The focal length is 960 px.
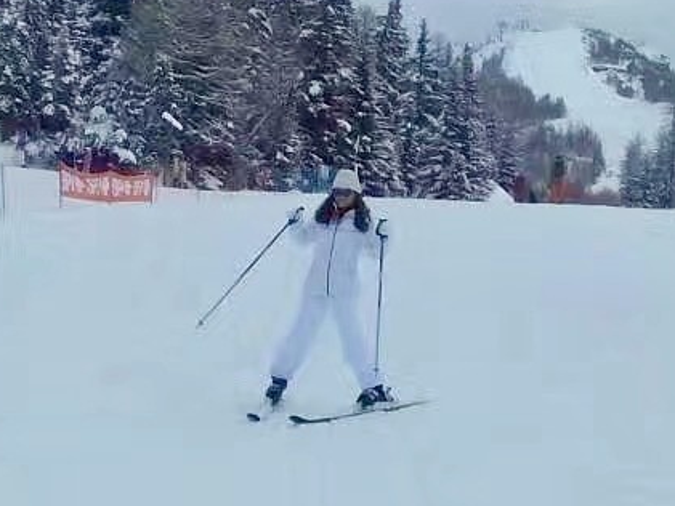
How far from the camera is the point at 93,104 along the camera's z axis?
46567mm

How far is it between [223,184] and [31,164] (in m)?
10.8

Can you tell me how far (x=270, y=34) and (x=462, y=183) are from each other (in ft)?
55.7

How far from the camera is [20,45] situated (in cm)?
5277

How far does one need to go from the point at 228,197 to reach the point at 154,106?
1729 centimetres

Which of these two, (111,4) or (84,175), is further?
(111,4)

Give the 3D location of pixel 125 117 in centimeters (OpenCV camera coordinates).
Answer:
(-1026, -653, 4581)

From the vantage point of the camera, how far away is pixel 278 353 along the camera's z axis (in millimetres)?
7422

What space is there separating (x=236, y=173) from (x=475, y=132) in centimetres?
2356

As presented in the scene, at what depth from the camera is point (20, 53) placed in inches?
2060

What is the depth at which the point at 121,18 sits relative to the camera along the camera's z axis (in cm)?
4993

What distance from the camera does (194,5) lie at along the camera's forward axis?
45539 mm

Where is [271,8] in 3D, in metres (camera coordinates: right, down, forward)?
(-3.60, -13.24, 51.59)

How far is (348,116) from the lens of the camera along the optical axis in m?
48.8

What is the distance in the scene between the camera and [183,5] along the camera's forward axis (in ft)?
150

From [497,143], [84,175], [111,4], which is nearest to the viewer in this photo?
[84,175]

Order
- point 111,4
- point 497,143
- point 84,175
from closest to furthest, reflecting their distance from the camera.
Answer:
point 84,175 < point 111,4 < point 497,143

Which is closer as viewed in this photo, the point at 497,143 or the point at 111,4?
the point at 111,4

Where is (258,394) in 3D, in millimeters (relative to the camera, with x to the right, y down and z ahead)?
(-653, 1165, 7918)

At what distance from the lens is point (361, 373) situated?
7.37 meters

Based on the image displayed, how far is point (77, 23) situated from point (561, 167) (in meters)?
32.0

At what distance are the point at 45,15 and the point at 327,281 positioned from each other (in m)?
57.0
